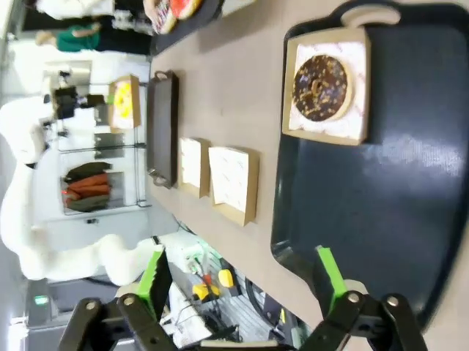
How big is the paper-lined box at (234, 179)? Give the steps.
Real size ≈ 15.3 cm
Opposite edges: (234, 148), (234, 221)
Apparent size = 221 - 148 = 73 px
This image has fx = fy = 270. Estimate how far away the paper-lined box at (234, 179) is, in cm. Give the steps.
Depth = focal length * real size / apparent size = 270 * 15.3 / 73 = 56.6 cm
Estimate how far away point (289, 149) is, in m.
0.404
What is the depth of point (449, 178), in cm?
21.9
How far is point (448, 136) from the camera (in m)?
0.215
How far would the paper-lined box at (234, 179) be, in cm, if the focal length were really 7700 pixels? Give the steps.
Depth = focal length * real size / apparent size = 7700 * 15.3 / 73 = 1613.8 cm
